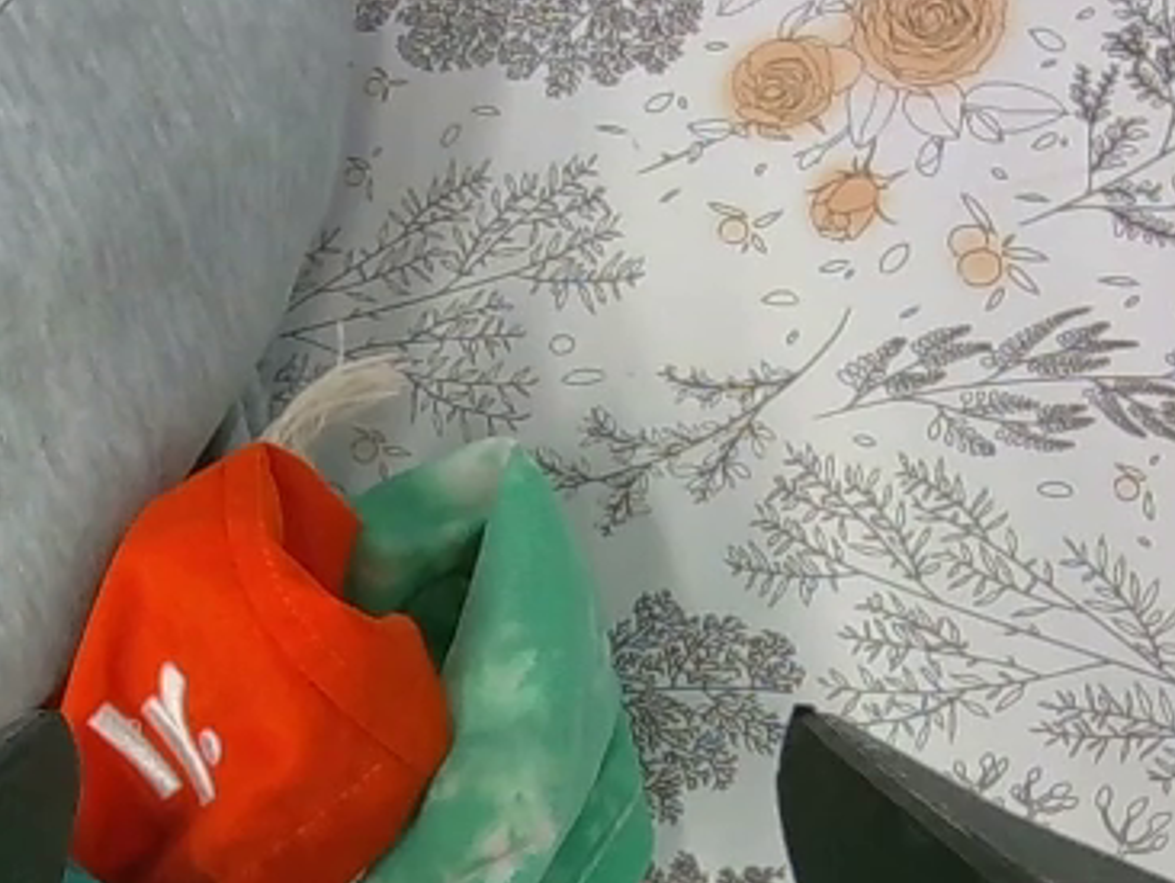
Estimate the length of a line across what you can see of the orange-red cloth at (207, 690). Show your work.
Physical size ~ 7.9 cm
Opposite edges: (104, 587), (376, 859)
Apparent size = sqrt((376 - 104)**2 + (859 - 587)**2) = 385 px
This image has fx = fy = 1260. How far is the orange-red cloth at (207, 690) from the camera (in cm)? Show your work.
Depth = focal length * physical size / apparent size = 1260 * 7.9 / 385 = 25.9 cm
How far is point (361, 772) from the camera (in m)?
0.251
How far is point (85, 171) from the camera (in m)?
0.263
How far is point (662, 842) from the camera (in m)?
0.321
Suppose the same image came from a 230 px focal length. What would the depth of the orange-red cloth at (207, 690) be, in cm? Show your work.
Depth = focal length * physical size / apparent size = 230 * 7.9 / 385 = 4.7 cm
